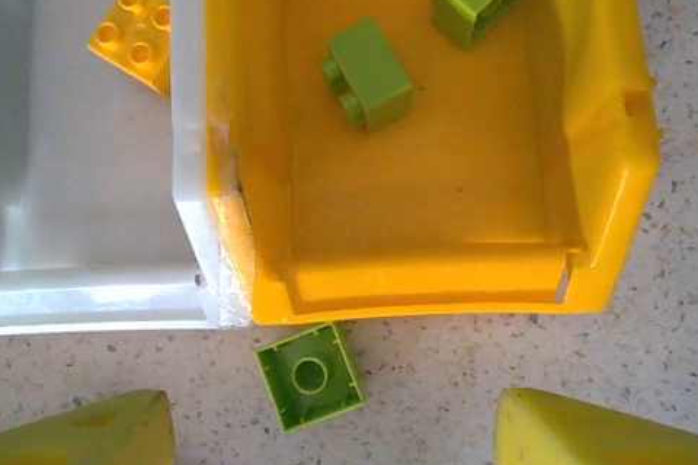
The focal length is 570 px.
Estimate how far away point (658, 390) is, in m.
0.209
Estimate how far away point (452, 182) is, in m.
0.226
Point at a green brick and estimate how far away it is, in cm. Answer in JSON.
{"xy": [309, 368], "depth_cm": 20.8}
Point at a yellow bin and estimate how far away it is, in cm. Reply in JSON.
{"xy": [499, 201], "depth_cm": 22.3}
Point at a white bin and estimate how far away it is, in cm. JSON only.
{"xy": [18, 209], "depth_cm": 24.5}
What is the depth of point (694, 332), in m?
0.210
